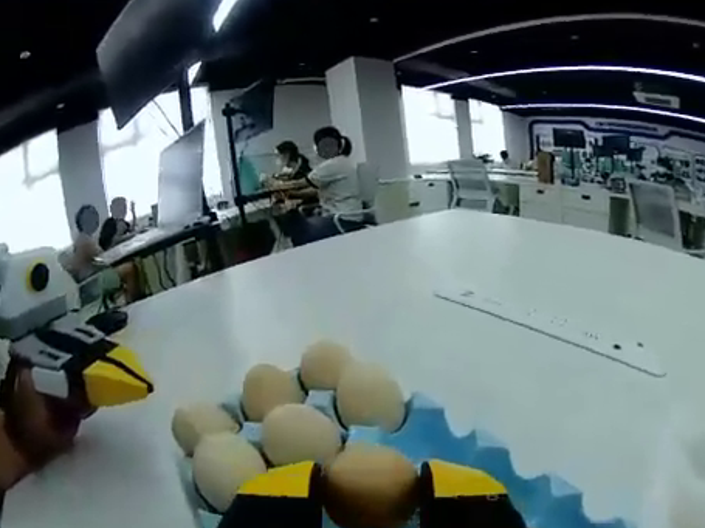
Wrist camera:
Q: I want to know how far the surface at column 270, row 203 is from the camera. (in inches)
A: 86.2 inches
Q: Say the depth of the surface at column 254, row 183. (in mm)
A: 1868 millimetres
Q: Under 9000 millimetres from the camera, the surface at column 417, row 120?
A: Yes
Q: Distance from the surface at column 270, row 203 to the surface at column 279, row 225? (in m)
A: 0.173 metres
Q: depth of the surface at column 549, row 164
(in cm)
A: 233.2 centimetres
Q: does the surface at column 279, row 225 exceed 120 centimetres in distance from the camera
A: Yes
